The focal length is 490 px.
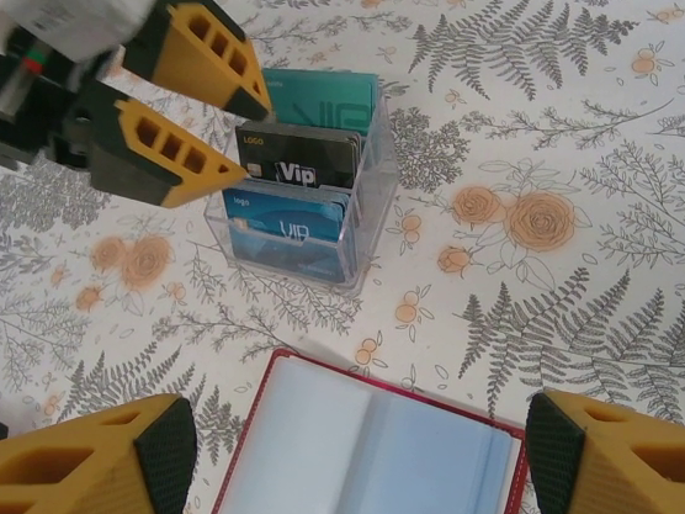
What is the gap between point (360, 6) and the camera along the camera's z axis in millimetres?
414

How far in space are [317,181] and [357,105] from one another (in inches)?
2.09

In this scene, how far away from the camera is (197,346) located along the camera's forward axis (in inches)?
13.40

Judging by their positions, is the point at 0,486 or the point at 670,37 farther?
the point at 670,37

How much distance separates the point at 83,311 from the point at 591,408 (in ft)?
1.294

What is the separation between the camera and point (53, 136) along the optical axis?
0.658 ft

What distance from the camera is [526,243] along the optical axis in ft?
0.945

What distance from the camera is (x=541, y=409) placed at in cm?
8.8

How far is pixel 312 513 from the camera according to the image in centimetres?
26.5

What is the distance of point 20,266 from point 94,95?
0.320m

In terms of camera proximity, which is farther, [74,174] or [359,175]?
[74,174]

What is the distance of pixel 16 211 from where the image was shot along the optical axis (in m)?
0.466

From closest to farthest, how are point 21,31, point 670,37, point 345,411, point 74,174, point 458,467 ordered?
point 21,31 → point 458,467 → point 345,411 → point 670,37 → point 74,174

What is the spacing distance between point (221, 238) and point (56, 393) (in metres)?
0.174

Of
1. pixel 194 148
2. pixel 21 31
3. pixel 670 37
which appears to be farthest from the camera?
pixel 670 37

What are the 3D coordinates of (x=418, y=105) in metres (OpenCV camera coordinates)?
(0.056, -0.112, 0.354)

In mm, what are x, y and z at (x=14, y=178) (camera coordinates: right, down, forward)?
(-326, -79, 487)

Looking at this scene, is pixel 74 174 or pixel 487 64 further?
pixel 74 174

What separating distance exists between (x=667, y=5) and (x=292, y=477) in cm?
38.8

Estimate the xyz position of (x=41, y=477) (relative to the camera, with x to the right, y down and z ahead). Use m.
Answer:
(-0.045, 0.033, 0.074)

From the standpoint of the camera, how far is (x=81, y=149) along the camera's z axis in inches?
8.10

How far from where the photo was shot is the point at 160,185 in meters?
0.206

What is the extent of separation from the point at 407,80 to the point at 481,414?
245 millimetres
